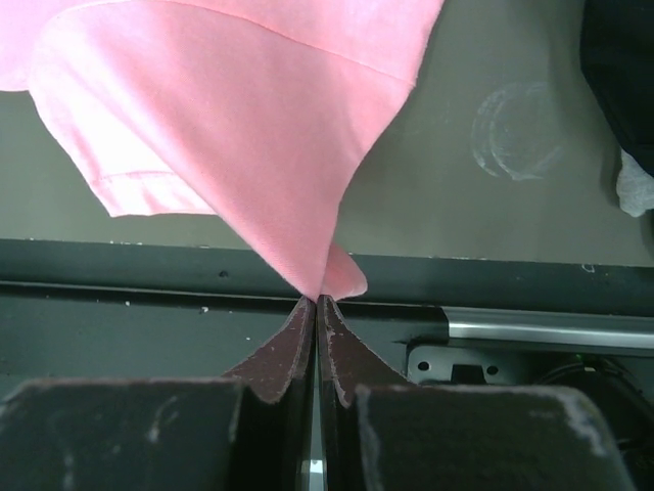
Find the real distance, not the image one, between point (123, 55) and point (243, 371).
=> 16.9 cm
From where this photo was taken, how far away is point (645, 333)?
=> 22.7 cm
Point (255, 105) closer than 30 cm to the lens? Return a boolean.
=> true
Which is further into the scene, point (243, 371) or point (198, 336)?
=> point (198, 336)
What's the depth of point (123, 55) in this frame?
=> 18.0 cm
